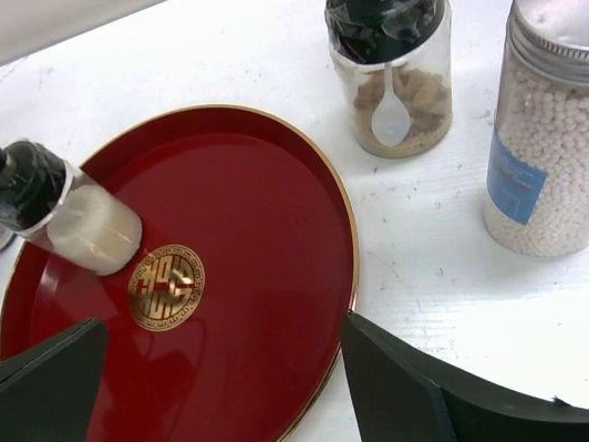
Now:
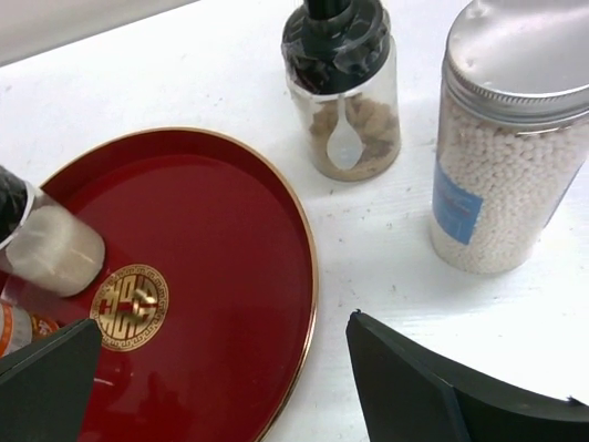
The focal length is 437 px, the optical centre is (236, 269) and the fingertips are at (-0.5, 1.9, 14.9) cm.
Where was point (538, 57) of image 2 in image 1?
out of view
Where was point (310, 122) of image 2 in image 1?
[354, 95]
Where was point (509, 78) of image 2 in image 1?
[586, 32]
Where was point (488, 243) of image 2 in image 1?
[550, 222]
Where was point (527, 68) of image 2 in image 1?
out of view
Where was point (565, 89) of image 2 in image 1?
out of view
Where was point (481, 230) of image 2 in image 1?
[542, 209]
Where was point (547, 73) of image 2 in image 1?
out of view
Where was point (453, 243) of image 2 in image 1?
[509, 223]
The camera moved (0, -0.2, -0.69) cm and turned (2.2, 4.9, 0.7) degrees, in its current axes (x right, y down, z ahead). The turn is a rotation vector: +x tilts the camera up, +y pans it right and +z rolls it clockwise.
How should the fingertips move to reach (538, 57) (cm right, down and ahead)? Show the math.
Same point in image 1: out of view, so can't triangulate
Depth by eye ≈ 14.0 cm
Right of the camera ≈ 9.8 cm
Down from the camera ≈ -6.9 cm
Offset = (right, down, depth) - fingertips = (9.8, -6.9, 14.0) - (-0.5, 1.9, 14.9) = (10.3, -8.8, -0.9) cm
Would the fingertips close on that exact spot? no
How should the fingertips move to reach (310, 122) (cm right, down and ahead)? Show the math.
Same point in image 1: (354, 95)
Lens distortion: small
Corrected for the turn = (354, 95) rotated by (-2.2, -4.9, -0.7) degrees = (311, 116)
Disparity in y = 116 - 122 = -6 px, too small to triangulate
Depth by eye ≈ 27.6 cm
Right of the camera = (x - centre x) × depth / focal length = (310 - 236) × 27.6 / 437 = 4.7 cm
Down from the camera = (y - centre y) × depth / focal length = (122 - 269) × 27.6 / 437 = -9.3 cm
Offset = (right, down, depth) - fingertips = (4.7, -9.3, 27.6) - (-0.5, 1.9, 14.9) = (5.2, -11.2, 12.7) cm
Would the fingertips close on that exact spot? no
